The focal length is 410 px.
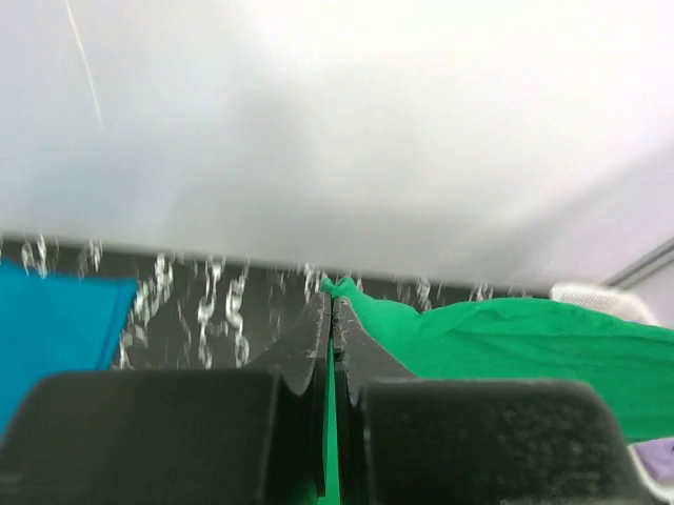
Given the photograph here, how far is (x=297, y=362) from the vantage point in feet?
0.292

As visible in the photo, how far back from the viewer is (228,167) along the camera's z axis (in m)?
0.499

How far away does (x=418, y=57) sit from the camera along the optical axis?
0.408m

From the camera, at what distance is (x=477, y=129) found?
493mm

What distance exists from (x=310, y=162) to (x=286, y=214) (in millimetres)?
101

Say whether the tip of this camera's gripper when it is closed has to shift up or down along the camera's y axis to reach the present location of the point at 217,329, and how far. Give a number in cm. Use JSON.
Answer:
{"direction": "down", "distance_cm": 8.4}

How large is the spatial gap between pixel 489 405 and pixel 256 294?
0.620 meters

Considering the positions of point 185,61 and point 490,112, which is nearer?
point 185,61

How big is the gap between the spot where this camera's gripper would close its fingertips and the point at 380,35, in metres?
0.331

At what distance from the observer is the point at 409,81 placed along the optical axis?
43.0cm

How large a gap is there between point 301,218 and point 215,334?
204 mm

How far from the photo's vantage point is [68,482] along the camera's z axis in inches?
1.16

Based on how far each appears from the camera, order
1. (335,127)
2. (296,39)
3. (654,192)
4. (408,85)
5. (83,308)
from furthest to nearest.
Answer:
1. (654,192)
2. (83,308)
3. (335,127)
4. (408,85)
5. (296,39)

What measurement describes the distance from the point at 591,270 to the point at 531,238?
22.8 cm

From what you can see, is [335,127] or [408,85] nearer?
[408,85]

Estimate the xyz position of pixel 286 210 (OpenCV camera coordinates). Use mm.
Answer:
(-72, -64, 576)

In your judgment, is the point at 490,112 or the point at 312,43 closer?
the point at 312,43

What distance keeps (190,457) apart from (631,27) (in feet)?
1.770

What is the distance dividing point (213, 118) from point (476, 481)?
46.3cm

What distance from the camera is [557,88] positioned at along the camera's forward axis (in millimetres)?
457

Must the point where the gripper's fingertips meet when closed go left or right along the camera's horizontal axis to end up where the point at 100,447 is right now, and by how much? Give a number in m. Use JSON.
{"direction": "left", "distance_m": 0.016}

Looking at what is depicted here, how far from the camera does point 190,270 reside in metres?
0.618

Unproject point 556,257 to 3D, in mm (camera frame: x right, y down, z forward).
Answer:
(409, 2, 766)

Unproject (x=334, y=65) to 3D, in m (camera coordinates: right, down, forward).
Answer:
(-0.004, -0.189, 0.405)

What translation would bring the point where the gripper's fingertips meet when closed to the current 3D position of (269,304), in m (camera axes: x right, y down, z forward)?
(-0.105, 0.055, 0.483)

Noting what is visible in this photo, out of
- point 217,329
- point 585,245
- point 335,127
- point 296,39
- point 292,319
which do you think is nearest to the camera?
point 292,319

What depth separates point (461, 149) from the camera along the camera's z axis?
20.38 inches
